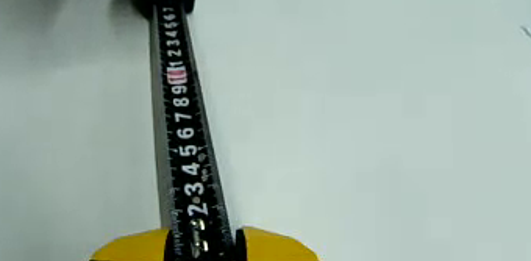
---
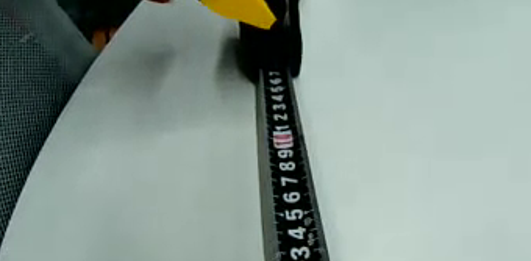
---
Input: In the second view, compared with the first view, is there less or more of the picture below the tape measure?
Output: Less.
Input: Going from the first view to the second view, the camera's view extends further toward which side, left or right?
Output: Left.
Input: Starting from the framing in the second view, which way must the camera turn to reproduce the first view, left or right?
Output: Right.
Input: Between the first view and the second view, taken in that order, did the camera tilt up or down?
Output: Up.
